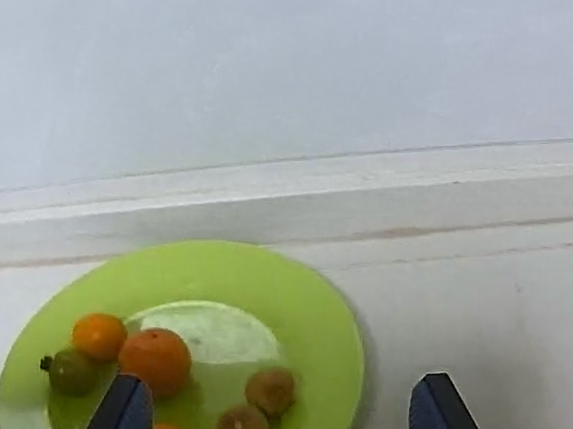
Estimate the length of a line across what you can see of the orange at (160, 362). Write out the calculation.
Actual span ≈ 4.1 cm
Edges: (128, 336), (186, 383)
Span in the image = √((186 − 128)² + (383 − 336)²) = 75 px
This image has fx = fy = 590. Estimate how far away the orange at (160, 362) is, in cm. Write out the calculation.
Depth = focal length × actual span ÷ span in the image = 590 × 4.1 ÷ 75 = 32.3 cm
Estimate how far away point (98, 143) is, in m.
0.40
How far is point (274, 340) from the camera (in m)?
0.35
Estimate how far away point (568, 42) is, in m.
0.35
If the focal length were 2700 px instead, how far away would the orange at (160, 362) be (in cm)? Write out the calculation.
Depth = focal length × actual span ÷ span in the image = 2700 × 4.1 ÷ 75 = 147.6 cm
